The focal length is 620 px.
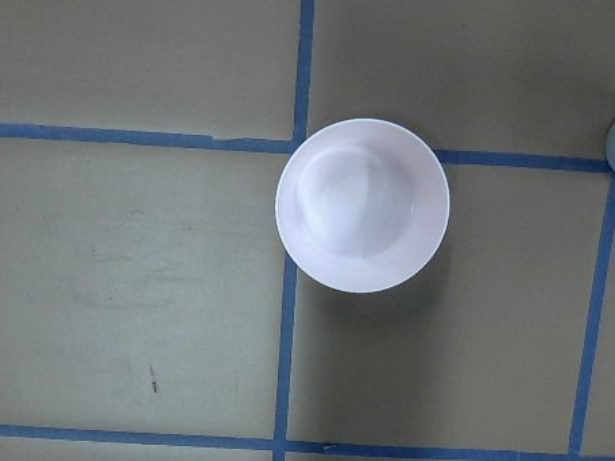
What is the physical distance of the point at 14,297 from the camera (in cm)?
47.9

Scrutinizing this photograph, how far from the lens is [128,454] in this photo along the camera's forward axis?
498 mm

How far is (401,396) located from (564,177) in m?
0.210

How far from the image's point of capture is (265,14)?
0.455 m

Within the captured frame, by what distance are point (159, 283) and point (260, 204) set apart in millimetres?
100

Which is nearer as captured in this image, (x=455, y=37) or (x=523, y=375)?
(x=455, y=37)

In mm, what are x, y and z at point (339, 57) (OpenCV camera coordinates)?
(23, -125, 459)

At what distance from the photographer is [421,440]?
1.638ft

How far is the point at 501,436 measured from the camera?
19.67 inches

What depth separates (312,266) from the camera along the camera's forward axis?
0.449 meters

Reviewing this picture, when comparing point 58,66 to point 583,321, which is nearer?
point 58,66

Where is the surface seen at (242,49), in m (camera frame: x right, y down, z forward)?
(-0.047, -0.131, 0.458)

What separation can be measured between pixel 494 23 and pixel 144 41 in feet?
0.824

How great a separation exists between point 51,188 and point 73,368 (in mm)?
143

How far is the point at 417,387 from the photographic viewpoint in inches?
19.41

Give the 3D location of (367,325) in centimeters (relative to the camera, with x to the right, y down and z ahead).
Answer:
(4.7, 7.5, 48.6)

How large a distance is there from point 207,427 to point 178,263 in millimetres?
137

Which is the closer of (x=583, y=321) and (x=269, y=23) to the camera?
(x=269, y=23)

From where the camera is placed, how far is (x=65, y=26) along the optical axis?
17.86 inches

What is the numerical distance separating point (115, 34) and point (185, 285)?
19.0 cm

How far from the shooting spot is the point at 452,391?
19.45 inches
